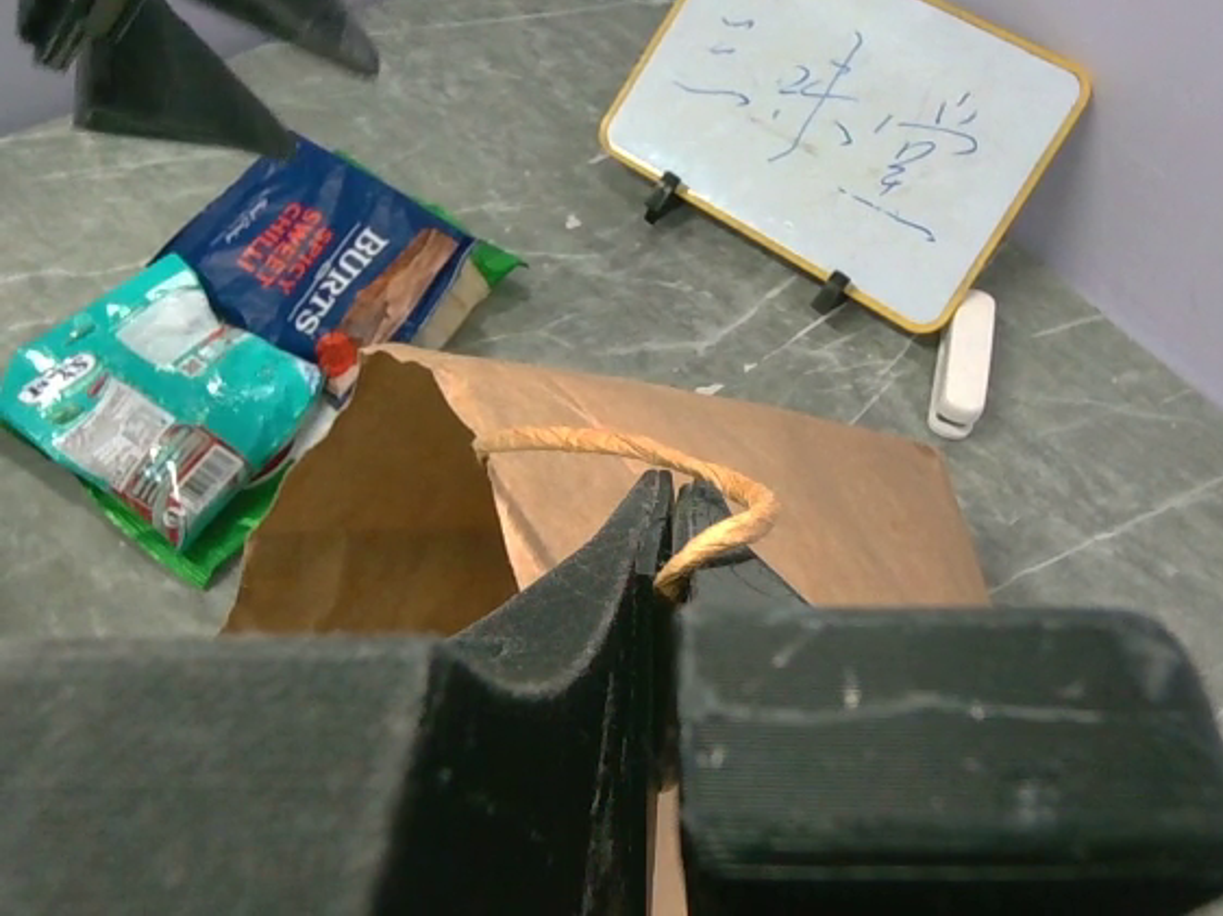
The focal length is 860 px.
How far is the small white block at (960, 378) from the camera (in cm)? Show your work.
True size ~ 10.3 cm
Opposite edges: (951, 439), (975, 293)
Apparent size = sqrt((975 - 951)**2 + (439 - 293)**2) = 148 px
Distance = focal length * true size / apparent size = 860 * 10.3 / 148 = 59.9 cm
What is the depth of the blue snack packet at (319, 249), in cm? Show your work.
True size ~ 12.8 cm
Opposite edges: (266, 338), (366, 173)
Apparent size = sqrt((366 - 266)**2 + (338 - 173)**2) = 193 px
Distance = focal length * true size / apparent size = 860 * 12.8 / 193 = 57.0 cm
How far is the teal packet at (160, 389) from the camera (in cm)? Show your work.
True size ~ 11.6 cm
Opposite edges: (85, 482), (218, 320)
Apparent size = sqrt((218 - 85)**2 + (482 - 320)**2) = 210 px
Distance = focal length * true size / apparent size = 860 * 11.6 / 210 = 47.5 cm
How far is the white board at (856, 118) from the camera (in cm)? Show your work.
True size ~ 29.5 cm
Opposite edges: (673, 11), (1015, 212)
Apparent size = sqrt((1015 - 673)**2 + (212 - 11)**2) = 397 px
Distance = focal length * true size / apparent size = 860 * 29.5 / 397 = 63.9 cm
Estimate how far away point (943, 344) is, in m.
0.588
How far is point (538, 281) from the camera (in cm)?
61.3
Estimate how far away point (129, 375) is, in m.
0.500
